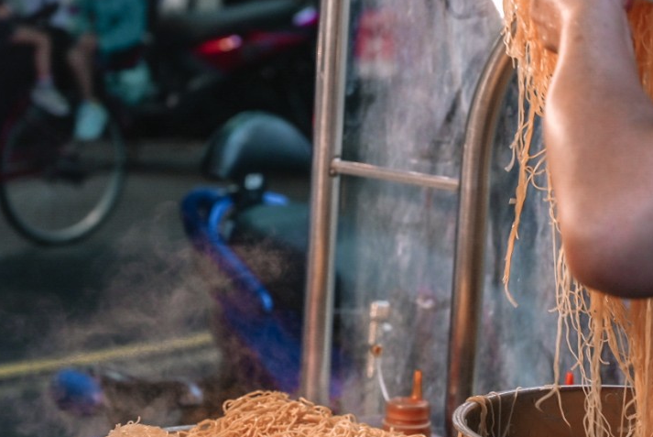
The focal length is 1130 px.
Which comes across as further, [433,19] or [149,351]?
[149,351]

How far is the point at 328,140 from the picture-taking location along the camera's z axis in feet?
12.3

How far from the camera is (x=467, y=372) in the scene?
2.90m

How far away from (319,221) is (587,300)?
3.04ft

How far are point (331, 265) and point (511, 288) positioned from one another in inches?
23.5

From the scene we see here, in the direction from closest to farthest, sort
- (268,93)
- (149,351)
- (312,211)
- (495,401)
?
(495,401) → (312,211) → (149,351) → (268,93)

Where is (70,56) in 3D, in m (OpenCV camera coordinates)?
(-2.76, -1.75, 12.34)

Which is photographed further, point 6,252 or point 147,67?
point 147,67

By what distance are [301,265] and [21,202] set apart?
3646 millimetres

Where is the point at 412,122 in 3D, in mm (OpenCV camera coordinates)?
(308, -344, 4013)

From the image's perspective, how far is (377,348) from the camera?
10.8ft

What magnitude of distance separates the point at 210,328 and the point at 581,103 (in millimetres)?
7748

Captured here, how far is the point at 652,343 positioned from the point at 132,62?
11756 millimetres

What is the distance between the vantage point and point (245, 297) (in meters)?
7.22

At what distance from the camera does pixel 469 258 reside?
2886 millimetres

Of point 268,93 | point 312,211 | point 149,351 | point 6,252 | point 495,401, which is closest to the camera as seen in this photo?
point 495,401

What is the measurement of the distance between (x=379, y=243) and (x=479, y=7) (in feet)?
3.28

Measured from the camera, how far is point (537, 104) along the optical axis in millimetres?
2261

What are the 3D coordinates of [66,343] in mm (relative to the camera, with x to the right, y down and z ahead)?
(-2017, 968, 8877)

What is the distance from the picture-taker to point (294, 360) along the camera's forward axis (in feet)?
23.7

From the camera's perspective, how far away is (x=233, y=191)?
764cm

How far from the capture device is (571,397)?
237 cm
